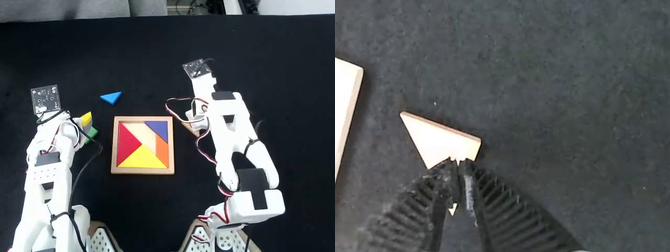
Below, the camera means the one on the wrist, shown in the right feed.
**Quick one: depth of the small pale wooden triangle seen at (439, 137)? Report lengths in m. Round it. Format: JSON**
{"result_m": 0.13}

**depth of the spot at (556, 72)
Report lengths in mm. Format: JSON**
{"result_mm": 134}

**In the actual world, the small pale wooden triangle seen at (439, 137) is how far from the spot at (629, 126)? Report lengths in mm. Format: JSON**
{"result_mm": 82}

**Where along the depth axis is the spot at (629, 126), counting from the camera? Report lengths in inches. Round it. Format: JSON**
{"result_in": 6}

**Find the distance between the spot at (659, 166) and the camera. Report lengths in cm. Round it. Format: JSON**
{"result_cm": 15}

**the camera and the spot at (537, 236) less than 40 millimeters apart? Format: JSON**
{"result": false}

